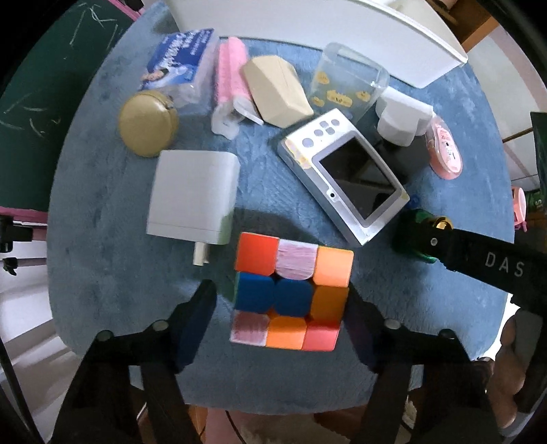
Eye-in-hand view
1. At which pixel can you see the gold round tin, and how far away, in cm?
<148, 124>, 10 centimeters
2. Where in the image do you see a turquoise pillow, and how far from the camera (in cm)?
I can't answer that: there isn't a turquoise pillow in the photo.
3. Which of these two is further from the camera: the spot at pixel <341, 98>, the scrambled colour cube?
the spot at pixel <341, 98>
